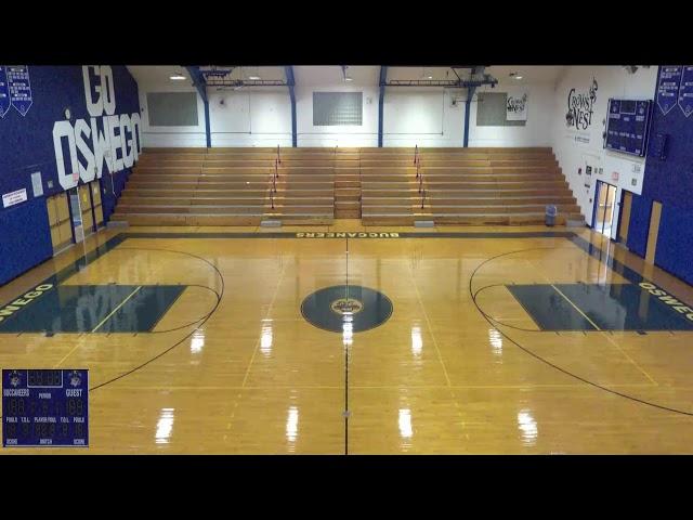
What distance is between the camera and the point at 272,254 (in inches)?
610

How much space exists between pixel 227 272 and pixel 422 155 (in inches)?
425

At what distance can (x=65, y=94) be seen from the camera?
1580cm

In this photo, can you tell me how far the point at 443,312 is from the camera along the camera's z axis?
1120 centimetres

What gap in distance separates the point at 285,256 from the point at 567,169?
37.7 feet

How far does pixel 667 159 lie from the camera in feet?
46.4

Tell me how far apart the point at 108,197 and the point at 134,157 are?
105 inches

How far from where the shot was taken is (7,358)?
9195 millimetres

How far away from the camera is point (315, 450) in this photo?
6754mm

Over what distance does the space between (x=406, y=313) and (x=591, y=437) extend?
15.3ft

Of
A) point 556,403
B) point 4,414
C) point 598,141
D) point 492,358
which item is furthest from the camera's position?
point 598,141

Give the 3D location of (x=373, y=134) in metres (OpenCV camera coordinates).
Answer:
(1.06, -4.99, 22.12)

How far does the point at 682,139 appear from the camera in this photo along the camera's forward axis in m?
13.6

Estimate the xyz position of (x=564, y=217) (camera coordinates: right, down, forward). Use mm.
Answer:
(7451, -1461, 18953)

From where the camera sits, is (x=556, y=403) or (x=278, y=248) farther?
(x=278, y=248)

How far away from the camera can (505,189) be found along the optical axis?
2030cm

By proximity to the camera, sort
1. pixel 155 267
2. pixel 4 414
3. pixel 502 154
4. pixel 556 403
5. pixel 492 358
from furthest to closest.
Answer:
pixel 502 154 > pixel 155 267 > pixel 492 358 > pixel 556 403 > pixel 4 414

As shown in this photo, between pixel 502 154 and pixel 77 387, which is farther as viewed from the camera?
pixel 502 154

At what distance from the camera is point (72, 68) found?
16141 mm

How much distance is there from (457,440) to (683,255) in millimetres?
9436

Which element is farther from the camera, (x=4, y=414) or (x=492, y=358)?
(x=492, y=358)

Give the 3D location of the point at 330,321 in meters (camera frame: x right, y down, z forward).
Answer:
(-0.30, 1.19, 10.77)

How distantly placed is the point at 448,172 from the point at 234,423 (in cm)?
1558
